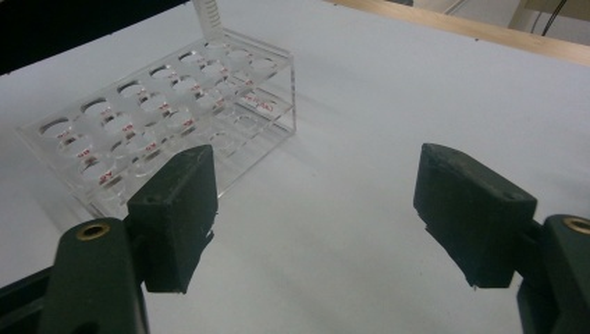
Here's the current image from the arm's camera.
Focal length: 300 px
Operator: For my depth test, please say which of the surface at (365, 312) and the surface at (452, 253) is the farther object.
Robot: The surface at (365, 312)
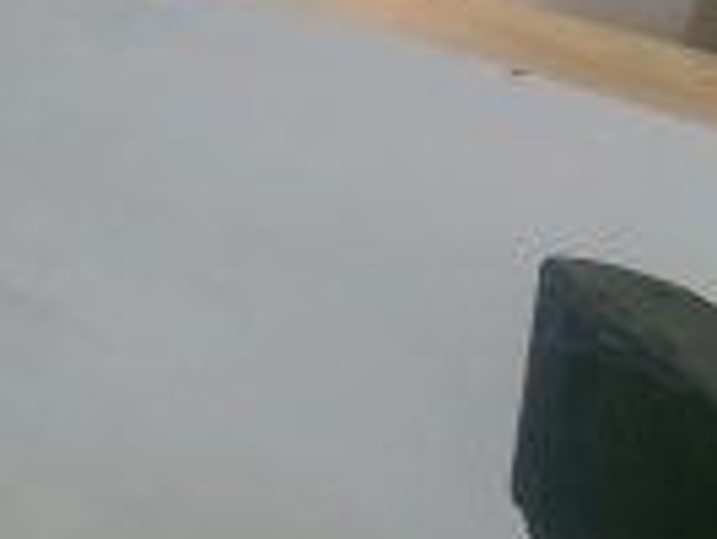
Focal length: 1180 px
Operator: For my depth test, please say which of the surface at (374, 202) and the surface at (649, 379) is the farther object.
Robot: The surface at (374, 202)
